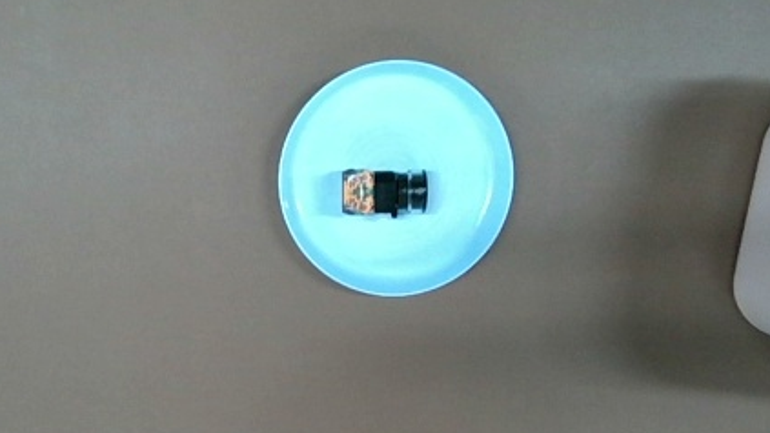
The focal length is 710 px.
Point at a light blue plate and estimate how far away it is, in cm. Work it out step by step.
Location: (401, 117)
Opposite edges: (395, 60), (395, 295)
Size in pixels = 295 - 60 = 235 px
Physical size ≈ 18.6 cm
Depth = focal length * physical size / size in pixels = 710 * 18.6 / 235 = 56.2 cm
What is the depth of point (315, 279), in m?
0.59
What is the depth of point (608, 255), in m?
0.58
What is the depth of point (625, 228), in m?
0.58
